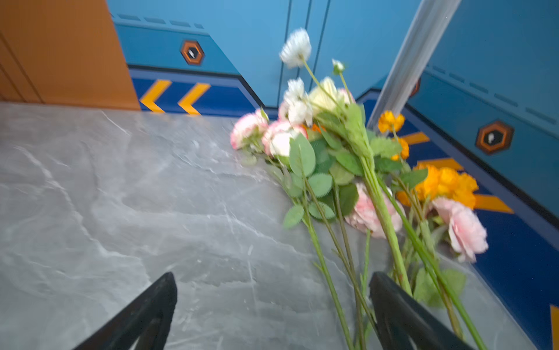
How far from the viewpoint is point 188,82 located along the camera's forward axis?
0.434 m

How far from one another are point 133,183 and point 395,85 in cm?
55.0

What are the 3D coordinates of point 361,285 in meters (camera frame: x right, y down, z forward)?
(0.097, 0.119, 0.215)

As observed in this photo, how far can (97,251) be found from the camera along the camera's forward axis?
0.693 feet

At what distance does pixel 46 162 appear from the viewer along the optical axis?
291mm

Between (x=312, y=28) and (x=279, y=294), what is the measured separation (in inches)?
17.10

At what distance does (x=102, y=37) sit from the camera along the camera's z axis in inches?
14.67

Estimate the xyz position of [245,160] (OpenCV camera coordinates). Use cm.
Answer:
(-4.8, -1.5, 34.8)

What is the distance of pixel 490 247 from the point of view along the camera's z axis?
0.932ft

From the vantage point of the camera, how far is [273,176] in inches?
12.89

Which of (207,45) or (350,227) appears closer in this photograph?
(350,227)

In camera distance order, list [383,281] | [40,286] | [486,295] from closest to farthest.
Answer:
[383,281]
[40,286]
[486,295]

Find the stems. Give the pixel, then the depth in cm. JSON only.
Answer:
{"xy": [347, 169], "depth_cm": 28.2}

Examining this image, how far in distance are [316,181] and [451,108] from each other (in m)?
0.301

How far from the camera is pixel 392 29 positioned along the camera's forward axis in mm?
402

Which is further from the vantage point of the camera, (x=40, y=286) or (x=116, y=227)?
(x=116, y=227)

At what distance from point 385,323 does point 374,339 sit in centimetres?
14.4

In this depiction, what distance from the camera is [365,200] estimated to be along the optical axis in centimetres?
25.5
